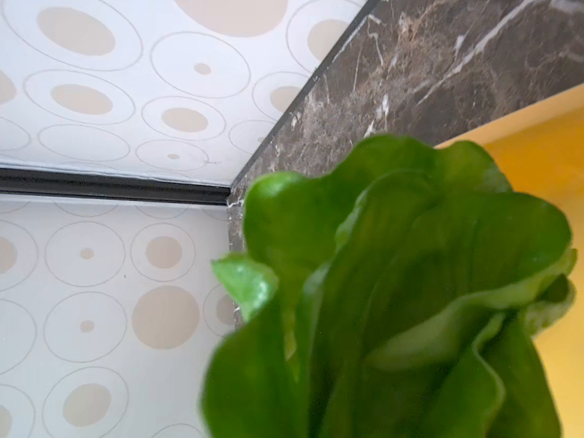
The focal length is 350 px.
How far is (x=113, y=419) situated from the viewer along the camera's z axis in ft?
2.036

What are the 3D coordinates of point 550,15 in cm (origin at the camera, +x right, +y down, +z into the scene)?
(13.4, -9.9, 16.3)

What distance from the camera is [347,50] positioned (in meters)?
0.342

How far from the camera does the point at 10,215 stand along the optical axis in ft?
2.145

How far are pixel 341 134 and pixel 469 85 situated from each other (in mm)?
150

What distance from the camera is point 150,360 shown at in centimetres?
66.1

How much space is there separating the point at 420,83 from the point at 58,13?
33.8cm

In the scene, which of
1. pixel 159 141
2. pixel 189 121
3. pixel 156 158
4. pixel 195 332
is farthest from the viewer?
pixel 195 332

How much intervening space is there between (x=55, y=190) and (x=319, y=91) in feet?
1.605

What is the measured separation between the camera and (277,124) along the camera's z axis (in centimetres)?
53.4

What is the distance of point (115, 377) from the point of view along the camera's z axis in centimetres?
63.8

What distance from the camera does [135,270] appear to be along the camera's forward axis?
69.4 cm

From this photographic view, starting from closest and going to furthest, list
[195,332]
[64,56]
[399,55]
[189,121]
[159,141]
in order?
[399,55] → [64,56] → [189,121] → [159,141] → [195,332]

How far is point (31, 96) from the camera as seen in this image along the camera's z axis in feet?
1.631

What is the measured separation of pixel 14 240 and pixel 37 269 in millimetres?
51

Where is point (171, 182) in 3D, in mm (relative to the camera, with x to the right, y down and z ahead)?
(-211, -60, 730)

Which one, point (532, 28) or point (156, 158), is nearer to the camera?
point (532, 28)

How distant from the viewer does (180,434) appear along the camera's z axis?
2.111 ft

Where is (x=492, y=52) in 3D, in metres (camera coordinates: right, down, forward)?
(0.120, -0.094, 0.194)

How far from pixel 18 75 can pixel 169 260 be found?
13.40 inches

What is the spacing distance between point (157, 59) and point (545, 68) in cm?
39.8

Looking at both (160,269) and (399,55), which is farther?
(160,269)

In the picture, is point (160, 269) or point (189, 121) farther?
point (160, 269)
